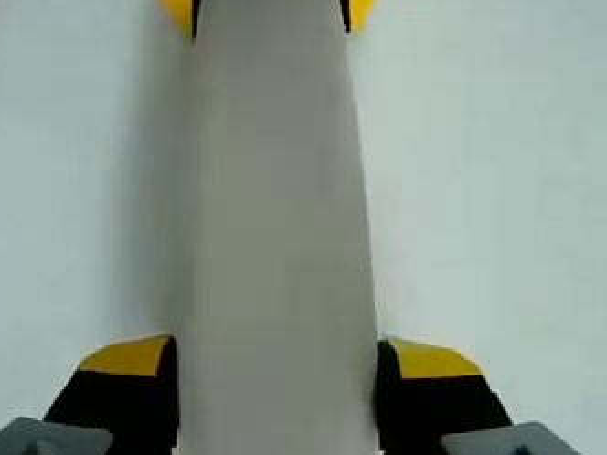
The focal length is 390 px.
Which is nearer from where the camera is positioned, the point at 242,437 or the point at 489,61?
the point at 242,437

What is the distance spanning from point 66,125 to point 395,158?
0.463 feet

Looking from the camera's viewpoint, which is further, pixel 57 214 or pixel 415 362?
pixel 57 214

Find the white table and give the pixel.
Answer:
(558,207)

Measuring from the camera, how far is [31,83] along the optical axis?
0.476 feet

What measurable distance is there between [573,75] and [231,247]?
0.202 m

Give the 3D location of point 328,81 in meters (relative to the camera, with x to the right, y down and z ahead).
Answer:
(0.008, -0.047, 0.118)

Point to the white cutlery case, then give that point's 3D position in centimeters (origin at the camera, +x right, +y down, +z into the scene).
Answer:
(269, 262), at (-0.9, 0.9, 10.4)

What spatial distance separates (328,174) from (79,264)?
9.9 cm

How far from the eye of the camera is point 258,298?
0.101 metres

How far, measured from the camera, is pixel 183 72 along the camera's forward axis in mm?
150

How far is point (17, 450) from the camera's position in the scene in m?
0.047

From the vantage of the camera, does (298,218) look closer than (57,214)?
Yes

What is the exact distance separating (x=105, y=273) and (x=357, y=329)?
0.093m

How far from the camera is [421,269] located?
0.452 ft

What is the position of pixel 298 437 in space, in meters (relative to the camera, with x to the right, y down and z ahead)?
(0.000, 0.057, 0.092)

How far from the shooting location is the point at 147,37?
15.4 centimetres

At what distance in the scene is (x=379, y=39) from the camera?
16.0 centimetres

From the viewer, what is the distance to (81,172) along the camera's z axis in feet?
0.452
